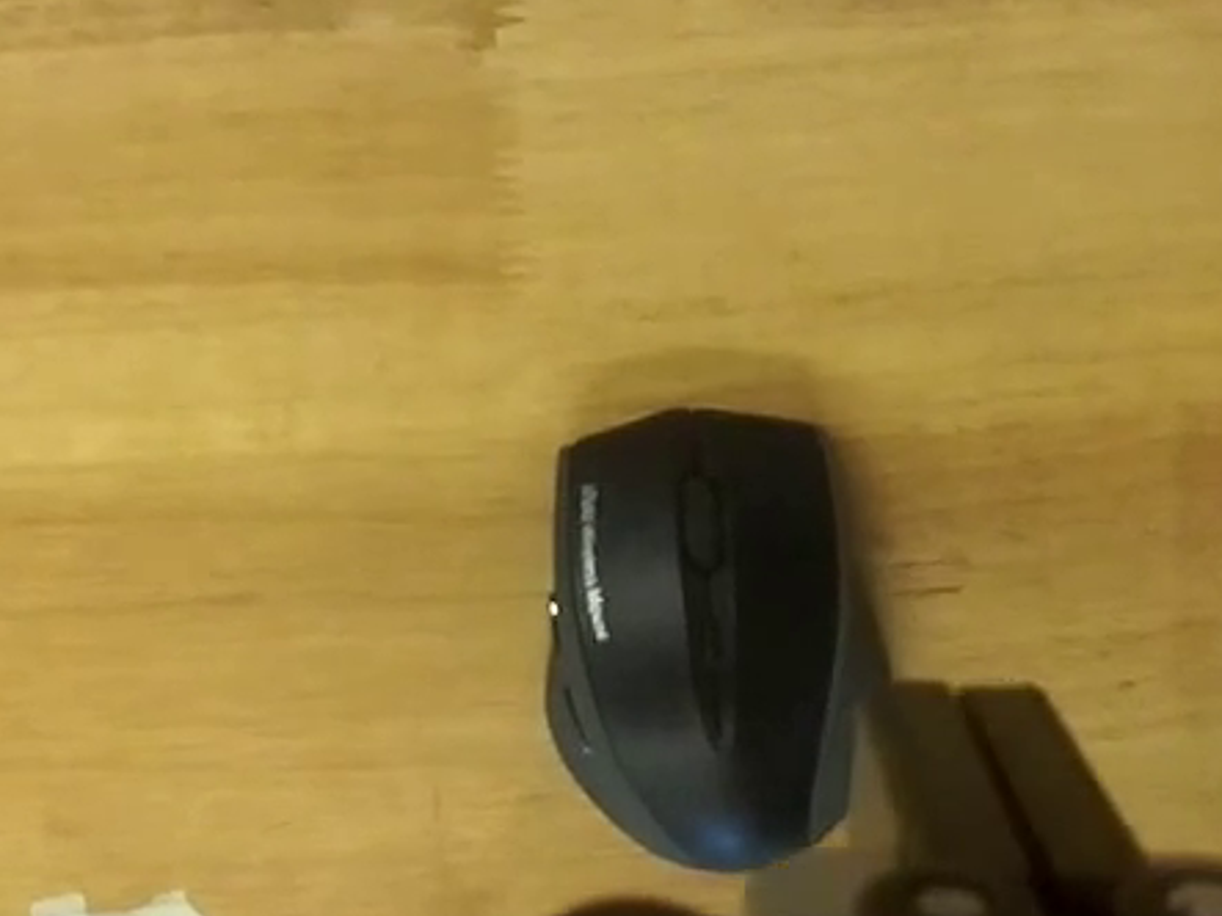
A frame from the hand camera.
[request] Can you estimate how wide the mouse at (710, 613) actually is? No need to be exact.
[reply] 0.07 m
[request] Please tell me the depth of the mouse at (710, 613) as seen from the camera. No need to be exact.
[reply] 0.39 m
